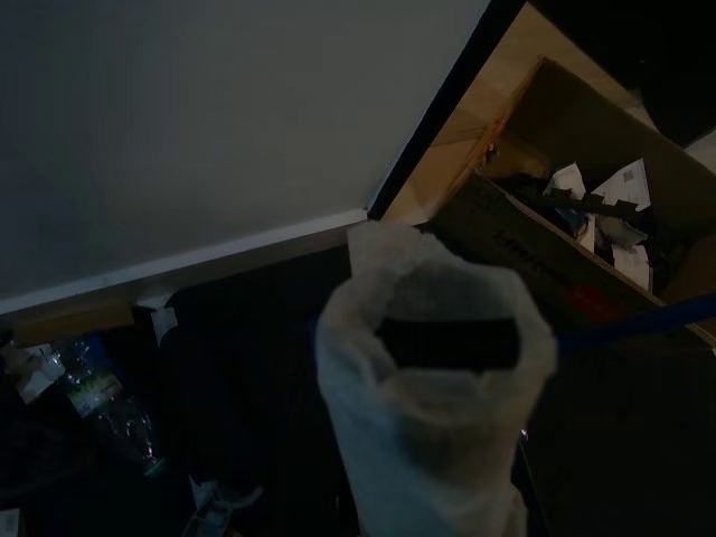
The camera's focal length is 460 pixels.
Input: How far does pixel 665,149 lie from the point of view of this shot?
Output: 28.1 inches.
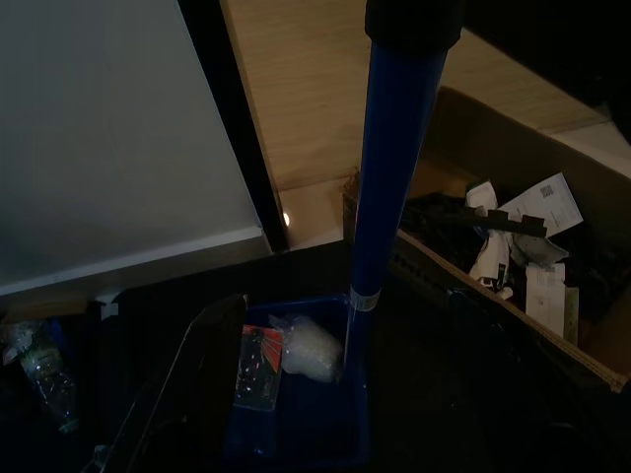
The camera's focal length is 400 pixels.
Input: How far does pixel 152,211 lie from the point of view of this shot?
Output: 22.0 inches.
